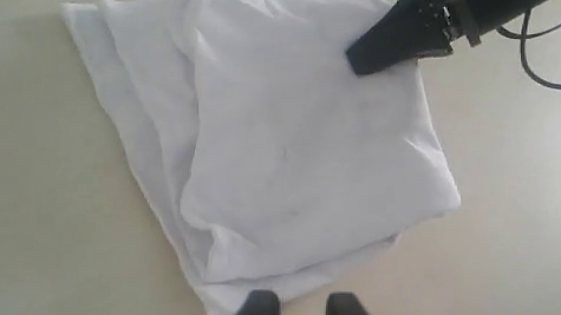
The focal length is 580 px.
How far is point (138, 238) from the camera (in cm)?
43.3
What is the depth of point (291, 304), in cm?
44.8
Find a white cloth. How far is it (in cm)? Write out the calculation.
Location: (263, 191)
Edges: (133, 173), (351, 71)
Size in pixels = sqrt((351 - 133)**2 + (173 - 71)**2) = 241 px
Real size ~ 18.9 cm
Depth = focal length * real size / size in pixels = 580 * 18.9 / 241 = 45.5 cm
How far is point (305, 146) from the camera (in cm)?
41.6
